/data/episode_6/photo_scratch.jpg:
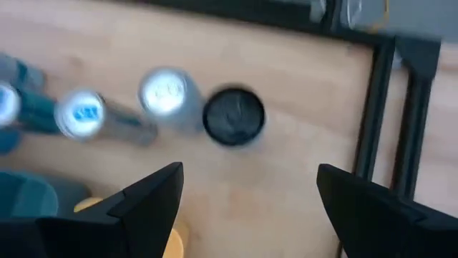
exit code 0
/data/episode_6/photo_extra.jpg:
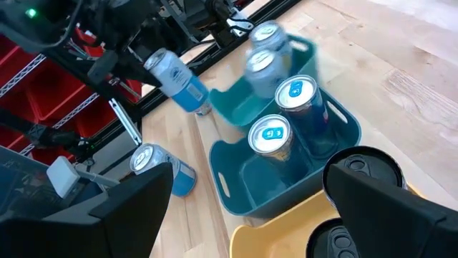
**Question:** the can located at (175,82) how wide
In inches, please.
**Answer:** 2.5

